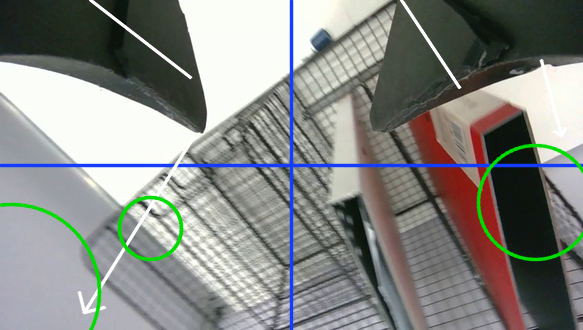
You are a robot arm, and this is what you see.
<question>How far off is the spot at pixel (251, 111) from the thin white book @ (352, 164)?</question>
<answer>Estimated: 12.3 inches.</answer>
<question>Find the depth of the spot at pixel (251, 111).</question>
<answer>The depth is 18.4 inches.</answer>
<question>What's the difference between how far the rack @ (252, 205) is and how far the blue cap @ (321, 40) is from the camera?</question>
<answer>Depth difference is 5.6 inches.</answer>
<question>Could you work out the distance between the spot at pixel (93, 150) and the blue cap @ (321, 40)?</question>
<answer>The distance is about 17.7 inches.</answer>
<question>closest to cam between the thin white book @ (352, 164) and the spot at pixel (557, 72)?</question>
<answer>It's the thin white book @ (352, 164).</answer>
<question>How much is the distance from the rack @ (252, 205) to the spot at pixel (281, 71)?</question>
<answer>Estimated: 9.6 inches.</answer>
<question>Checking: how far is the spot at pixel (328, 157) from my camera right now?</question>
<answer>Around 19.3 inches.</answer>
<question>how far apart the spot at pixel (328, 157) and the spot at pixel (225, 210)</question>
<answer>I'd say 8.6 inches.</answer>
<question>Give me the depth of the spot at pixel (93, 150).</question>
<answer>Estimated at 21.4 inches.</answer>
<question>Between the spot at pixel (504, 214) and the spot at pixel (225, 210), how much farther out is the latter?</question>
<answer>The spot at pixel (225, 210) is 15.5 inches farther back.</answer>
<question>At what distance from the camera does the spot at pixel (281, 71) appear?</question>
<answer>Its depth is about 17.5 inches.</answer>
